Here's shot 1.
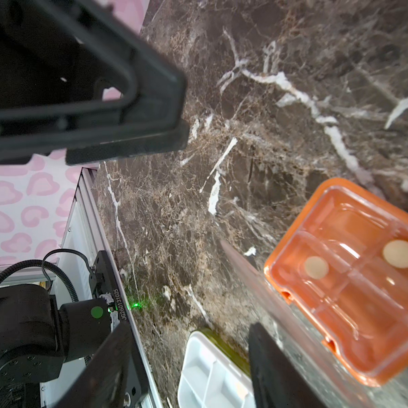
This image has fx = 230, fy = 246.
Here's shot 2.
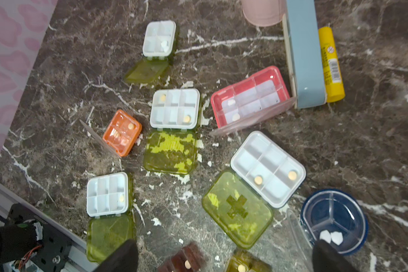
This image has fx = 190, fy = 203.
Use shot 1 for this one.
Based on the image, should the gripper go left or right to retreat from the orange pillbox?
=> left
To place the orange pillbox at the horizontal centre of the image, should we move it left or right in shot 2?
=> right
